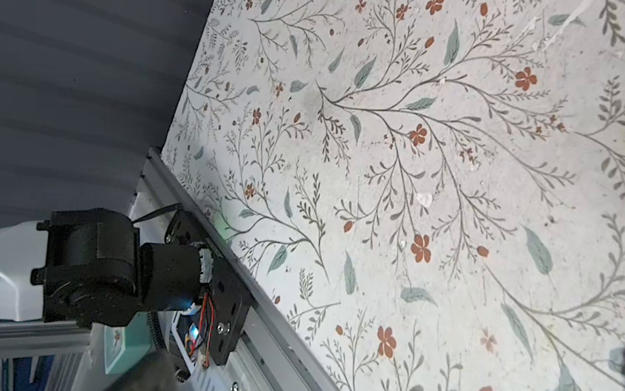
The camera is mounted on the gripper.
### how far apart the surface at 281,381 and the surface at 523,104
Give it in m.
Around 0.287 metres.

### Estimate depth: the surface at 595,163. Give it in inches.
Around 8.4 inches.

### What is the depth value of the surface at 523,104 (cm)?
Around 25.1 centimetres.

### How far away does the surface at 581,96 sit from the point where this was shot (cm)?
Around 22.1 centimetres.

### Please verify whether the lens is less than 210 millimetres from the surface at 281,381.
No.

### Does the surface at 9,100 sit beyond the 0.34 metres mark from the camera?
Yes.

